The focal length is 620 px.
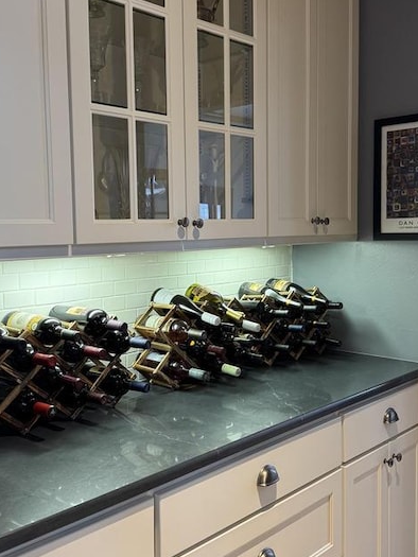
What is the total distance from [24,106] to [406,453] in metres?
1.80

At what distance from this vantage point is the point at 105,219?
1.65 meters

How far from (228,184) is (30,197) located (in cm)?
73

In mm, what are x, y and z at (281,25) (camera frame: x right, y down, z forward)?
(254, -883, 2150)

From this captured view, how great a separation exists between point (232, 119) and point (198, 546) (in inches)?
50.0

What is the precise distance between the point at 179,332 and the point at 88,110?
30.7 inches

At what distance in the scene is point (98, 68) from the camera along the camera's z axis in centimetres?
161

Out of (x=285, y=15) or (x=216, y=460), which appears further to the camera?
(x=285, y=15)

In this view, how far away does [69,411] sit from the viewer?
169 cm

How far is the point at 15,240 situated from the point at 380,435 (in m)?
1.40

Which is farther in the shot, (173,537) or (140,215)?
(140,215)

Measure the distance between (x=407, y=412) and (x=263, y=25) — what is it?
4.84ft

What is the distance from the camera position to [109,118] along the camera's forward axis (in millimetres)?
1641

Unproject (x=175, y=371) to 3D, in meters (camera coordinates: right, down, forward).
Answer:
(-0.11, 0.30, 2.03)

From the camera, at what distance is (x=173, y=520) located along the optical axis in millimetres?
1424

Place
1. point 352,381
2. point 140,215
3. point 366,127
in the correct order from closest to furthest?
point 140,215
point 352,381
point 366,127

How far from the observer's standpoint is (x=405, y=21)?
240 cm

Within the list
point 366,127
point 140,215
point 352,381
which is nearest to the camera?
point 140,215

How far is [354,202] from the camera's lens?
2566mm

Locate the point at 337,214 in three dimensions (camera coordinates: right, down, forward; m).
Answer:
(0.52, -0.26, 2.48)

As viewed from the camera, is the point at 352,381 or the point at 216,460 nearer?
the point at 216,460

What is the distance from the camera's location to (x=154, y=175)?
1768 millimetres

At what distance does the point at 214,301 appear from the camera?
2.21 m
